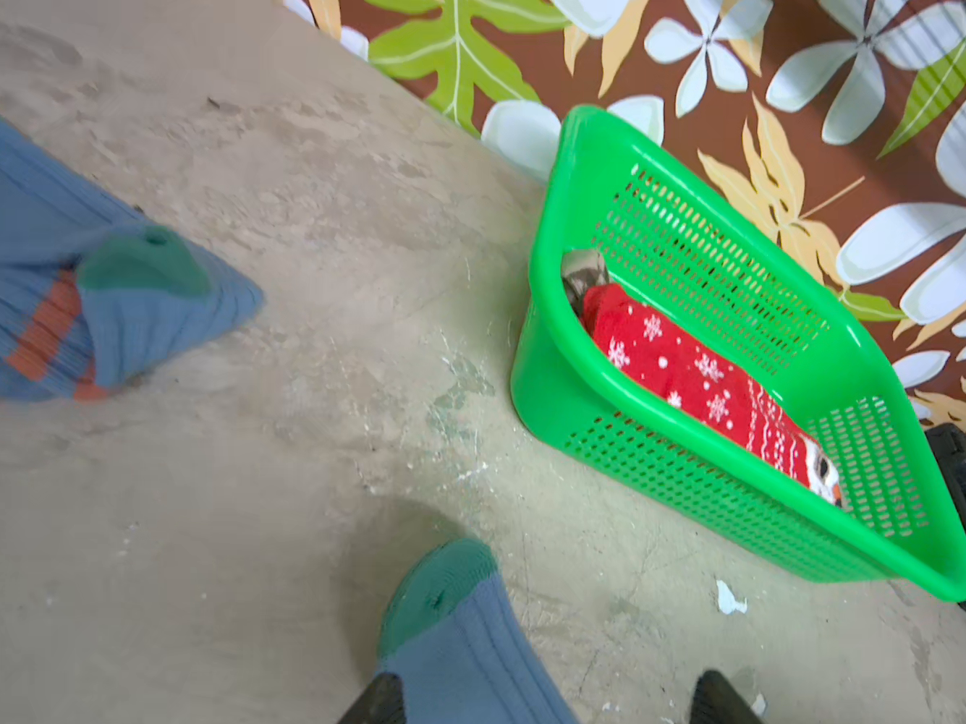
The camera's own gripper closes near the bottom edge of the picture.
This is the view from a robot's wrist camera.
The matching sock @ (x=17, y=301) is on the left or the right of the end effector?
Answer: left
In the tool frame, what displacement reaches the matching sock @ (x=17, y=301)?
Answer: 18.4 cm left; 4.9 cm up; 10.4 cm forward.
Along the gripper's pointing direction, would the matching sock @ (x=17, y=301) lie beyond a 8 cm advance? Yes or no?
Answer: Yes.
